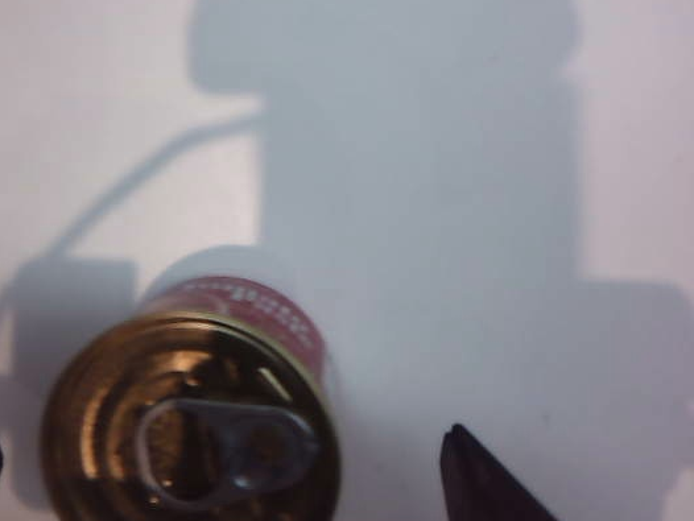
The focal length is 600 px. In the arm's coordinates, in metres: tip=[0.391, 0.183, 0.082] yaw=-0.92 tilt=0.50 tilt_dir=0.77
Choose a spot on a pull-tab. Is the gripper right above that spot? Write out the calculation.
Pull-tab: pixel (267, 446)
Going straight down, the gripper lands at: (236, 412)
Error right in the picture ≈ 0.006 m
Error up in the picture ≈ -0.007 m
Picture right, in the arm's axes = (cos(yaw), sin(yaw)) = (cos(-0.92), sin(-0.92)) = (0.606, -0.796)
Picture up, in the arm's axes = (-sin(yaw), cos(yaw)) = (0.796, 0.606)
Move = error right × picture right + error up × picture up = 0.006 × (0.606, -0.796) + (-0.007) × (0.796, 0.606) = (-0.002, -0.009) m
Goal = tip + move = (0.391, 0.183) + (-0.002, -0.009) = (0.389, 0.174) m
Length of the move = √((-0.002)² + (-0.009)²) = 0.009 m
Lined up (within 0.02 m)? 0.009 < 0.02, so yes
